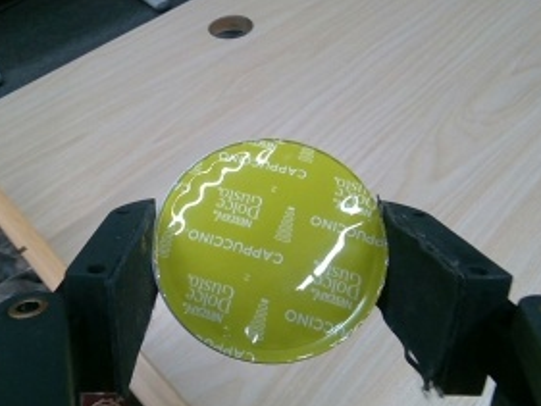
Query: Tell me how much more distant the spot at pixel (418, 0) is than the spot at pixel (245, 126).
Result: 0.129 m
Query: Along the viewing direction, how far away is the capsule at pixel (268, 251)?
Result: 0.083 m
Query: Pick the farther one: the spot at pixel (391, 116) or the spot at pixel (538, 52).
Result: the spot at pixel (538, 52)
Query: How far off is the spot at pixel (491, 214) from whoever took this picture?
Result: 0.303 m
